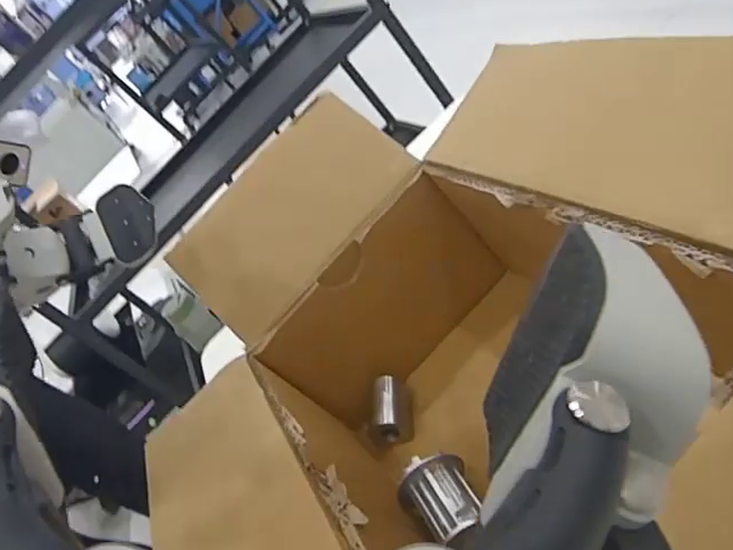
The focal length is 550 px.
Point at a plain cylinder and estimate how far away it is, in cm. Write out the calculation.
Location: (386, 406)
Opposite edges: (392, 375), (392, 443)
Size in pixels = 443 - 375 = 68 px
Actual size ≈ 5.8 cm
Depth = focal length × actual size / size in pixels = 550 × 5.8 / 68 = 46.9 cm
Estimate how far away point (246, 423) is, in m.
0.403
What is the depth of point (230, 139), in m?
0.985
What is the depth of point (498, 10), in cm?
236.2
